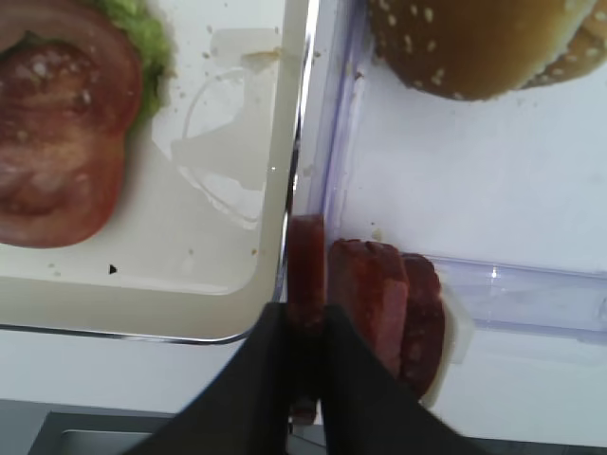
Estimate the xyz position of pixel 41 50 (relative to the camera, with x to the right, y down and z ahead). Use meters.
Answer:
(-0.084, -0.051, 0.147)

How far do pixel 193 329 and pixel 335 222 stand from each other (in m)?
0.078

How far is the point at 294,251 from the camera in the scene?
3.90 inches

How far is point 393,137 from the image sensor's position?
199 mm

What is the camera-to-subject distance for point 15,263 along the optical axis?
205 millimetres

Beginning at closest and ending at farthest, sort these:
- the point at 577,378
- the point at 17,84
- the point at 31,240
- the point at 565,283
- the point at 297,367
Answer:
the point at 297,367
the point at 17,84
the point at 31,240
the point at 565,283
the point at 577,378

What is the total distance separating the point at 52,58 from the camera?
0.490ft

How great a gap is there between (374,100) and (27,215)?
0.464 ft

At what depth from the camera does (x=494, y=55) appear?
4.25 inches

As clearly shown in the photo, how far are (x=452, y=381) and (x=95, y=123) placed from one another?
20.7cm

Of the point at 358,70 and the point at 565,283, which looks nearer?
the point at 358,70

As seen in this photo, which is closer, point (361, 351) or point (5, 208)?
point (361, 351)

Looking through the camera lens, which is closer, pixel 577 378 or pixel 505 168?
pixel 505 168

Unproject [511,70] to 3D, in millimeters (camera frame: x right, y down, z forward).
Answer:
(49, -34, 110)

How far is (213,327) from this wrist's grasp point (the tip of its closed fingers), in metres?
0.095

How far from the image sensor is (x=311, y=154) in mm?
199

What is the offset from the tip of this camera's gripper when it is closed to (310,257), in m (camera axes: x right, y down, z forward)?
(0.001, -0.024, -0.020)

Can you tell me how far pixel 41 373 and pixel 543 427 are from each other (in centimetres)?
26.3

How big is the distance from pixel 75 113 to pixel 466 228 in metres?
0.167

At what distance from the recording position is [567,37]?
101mm

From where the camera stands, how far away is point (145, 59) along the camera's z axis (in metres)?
0.164

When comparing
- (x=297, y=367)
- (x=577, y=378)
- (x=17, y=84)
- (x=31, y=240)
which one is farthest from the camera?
(x=577, y=378)

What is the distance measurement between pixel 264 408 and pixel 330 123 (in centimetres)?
14.1

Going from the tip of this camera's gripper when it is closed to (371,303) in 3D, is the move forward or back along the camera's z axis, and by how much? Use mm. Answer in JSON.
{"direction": "forward", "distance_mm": 36}

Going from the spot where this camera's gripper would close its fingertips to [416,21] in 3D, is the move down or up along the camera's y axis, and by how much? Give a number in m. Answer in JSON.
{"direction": "up", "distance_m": 0.081}

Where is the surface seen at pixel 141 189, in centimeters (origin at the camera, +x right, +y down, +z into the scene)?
(-7.0, -1.0, 19.8)

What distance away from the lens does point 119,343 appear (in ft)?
0.733
